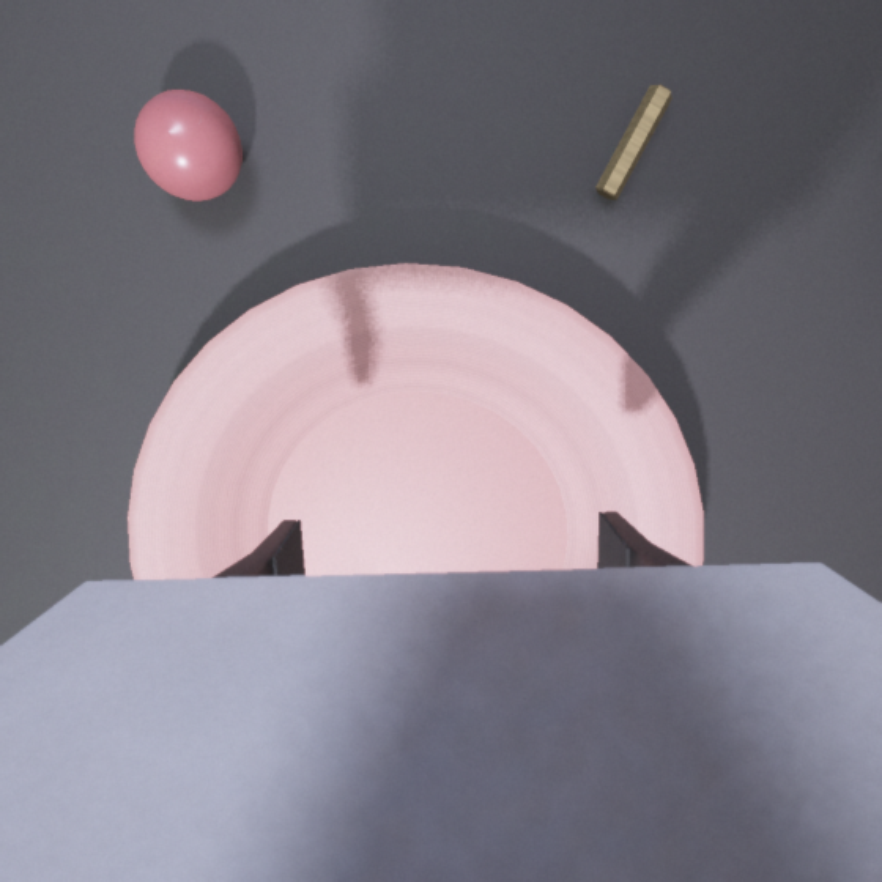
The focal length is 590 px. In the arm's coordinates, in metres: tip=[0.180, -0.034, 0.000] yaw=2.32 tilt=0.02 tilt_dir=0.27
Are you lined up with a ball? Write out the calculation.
Ball: at (188, 145)
Going straight down, the gripper lands at: (450, 475)
Offset right in the image ≈ -0.075 m
Offset up in the image ≈ 0.112 m
Image right, in the arm's axes = (cos(yaw), sin(yaw)) = (cos(2.32), sin(2.32)) = (-0.681, 0.732)
Image up, in the arm's axes = (-sin(yaw), cos(yaw)) = (-0.732, -0.681)
Move = offset right · image right + offset up · image up = -0.075 · (-0.681, 0.732) + 0.112 · (-0.732, -0.681) = (-0.031, -0.131) m
New position = tip + move = (0.180, -0.034) + (-0.031, -0.131) = (0.149, -0.165) m
Length of the move = √((-0.031)² + (-0.131)²) = 0.135 m
Lined up (within 0.02 m)? 0.135 ≥ 0.02, so no
